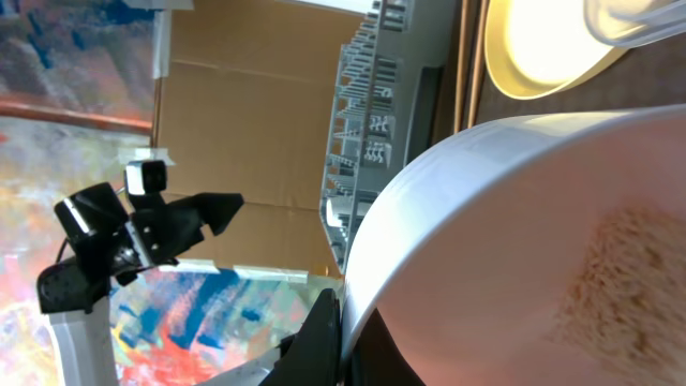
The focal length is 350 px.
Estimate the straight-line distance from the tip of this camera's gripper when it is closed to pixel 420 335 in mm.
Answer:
39

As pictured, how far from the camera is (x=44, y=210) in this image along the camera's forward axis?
1.03m

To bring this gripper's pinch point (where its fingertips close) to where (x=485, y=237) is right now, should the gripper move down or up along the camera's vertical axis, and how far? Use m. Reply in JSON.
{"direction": "up", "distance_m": 0.020}

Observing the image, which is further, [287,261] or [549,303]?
[287,261]

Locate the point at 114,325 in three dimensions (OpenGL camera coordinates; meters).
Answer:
(-0.721, -0.428, -1.101)

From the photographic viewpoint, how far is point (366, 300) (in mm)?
67

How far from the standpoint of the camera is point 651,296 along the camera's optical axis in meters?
0.11

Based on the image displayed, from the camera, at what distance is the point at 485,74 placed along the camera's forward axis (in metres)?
0.36

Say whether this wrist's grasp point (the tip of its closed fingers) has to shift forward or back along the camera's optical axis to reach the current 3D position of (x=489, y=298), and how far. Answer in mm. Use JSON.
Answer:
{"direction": "forward", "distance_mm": 26}

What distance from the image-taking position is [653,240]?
10.7 cm

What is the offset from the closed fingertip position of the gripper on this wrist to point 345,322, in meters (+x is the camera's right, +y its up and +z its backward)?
(0.001, 0.007, 0.022)

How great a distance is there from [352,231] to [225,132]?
0.67 meters

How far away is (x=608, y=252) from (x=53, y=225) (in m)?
1.33

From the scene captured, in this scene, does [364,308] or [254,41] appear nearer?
[364,308]

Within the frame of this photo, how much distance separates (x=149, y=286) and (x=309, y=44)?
0.90 meters

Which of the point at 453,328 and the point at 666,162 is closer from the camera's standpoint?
the point at 666,162

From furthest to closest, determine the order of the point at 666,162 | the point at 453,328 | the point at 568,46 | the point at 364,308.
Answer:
the point at 568,46
the point at 453,328
the point at 666,162
the point at 364,308

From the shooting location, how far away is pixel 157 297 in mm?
1100

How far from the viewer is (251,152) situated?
40.75 inches

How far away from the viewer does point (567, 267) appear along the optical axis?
12.1cm

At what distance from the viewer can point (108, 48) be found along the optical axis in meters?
1.00

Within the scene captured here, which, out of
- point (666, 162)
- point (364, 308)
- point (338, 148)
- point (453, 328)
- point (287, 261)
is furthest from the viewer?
point (287, 261)

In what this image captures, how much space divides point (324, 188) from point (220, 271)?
1.465 ft

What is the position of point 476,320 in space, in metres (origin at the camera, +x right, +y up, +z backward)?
(0.048, -0.045, -0.122)

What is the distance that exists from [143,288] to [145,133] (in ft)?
1.60

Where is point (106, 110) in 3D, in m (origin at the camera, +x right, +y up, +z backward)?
(-0.685, 0.236, -1.013)

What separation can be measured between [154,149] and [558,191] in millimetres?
1084
